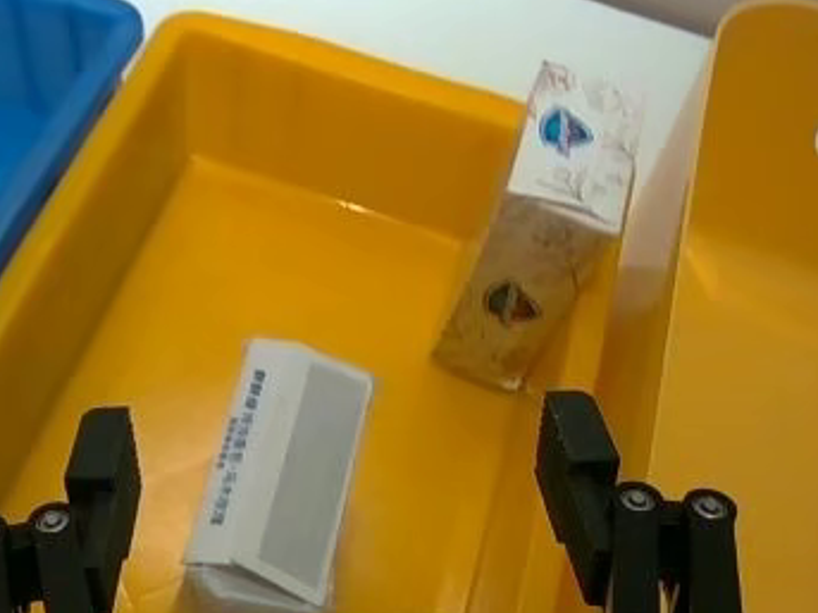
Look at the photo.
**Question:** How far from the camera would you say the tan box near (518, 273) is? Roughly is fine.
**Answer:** 11 inches

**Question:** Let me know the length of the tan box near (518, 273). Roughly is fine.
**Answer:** 4 inches

